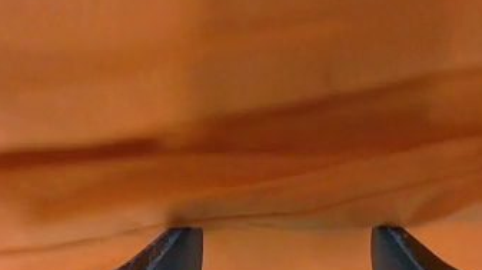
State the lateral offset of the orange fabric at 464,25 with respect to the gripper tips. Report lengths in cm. Measured sideways from the fingers, the position of the orange fabric at 464,25 is 4.2cm to the right.
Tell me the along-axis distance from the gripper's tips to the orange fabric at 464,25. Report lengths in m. The approach depth from the fingertips to the orange fabric at 464,25 is about 0.025m.
